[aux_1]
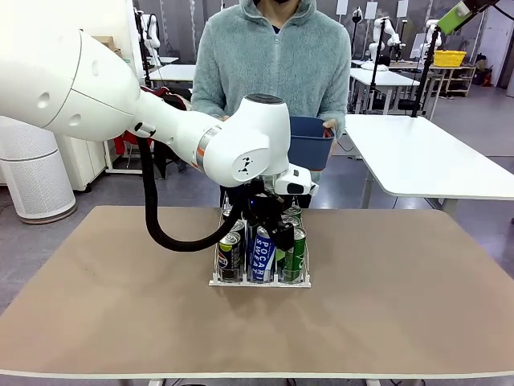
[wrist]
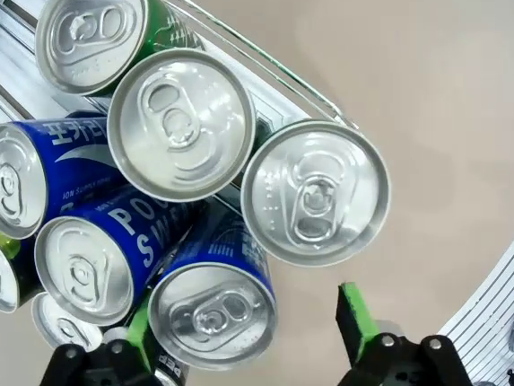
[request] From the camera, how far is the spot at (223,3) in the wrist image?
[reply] 21.7cm
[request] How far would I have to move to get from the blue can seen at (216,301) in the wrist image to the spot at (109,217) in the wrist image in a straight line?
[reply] 5.4cm
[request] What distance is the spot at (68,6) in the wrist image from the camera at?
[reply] 9.5cm
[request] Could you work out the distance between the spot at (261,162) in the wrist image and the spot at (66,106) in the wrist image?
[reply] 22.2cm
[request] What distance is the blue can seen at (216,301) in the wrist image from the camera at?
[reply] 12.0cm
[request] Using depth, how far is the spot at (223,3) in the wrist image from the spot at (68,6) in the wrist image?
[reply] 14.9cm
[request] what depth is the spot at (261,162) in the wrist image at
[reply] 10.5cm
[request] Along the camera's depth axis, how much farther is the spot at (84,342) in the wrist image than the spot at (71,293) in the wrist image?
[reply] 2.9cm
